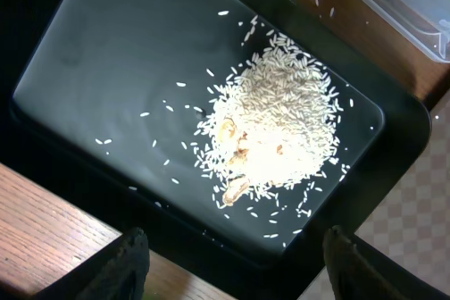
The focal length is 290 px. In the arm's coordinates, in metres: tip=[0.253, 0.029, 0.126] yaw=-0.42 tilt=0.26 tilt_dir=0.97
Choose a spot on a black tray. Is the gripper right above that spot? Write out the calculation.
Black tray: at (243, 262)
Going straight down, the gripper lands at: (224, 150)
Gap right in the image ~ 0.016 m
Gap up in the image ~ -0.099 m
Image right, in the arm's axes = (cos(yaw), sin(yaw)) = (cos(-0.42), sin(-0.42)) = (0.913, -0.408)
Image up, in the arm's axes = (-sin(yaw), cos(yaw)) = (0.408, 0.913)
Move = gap right * image right + gap up * image up = 0.016 * (0.913, -0.408) + (-0.099) * (0.408, 0.913) = (-0.026, -0.097) m
New position = tip + move = (0.253, 0.029) + (-0.026, -0.097) = (0.227, -0.068) m
Distance to move = sqrt((-0.026)**2 + (-0.097)**2) = 0.100 m
Lined up (within 0.02 m)? 0.100 >= 0.02, so no
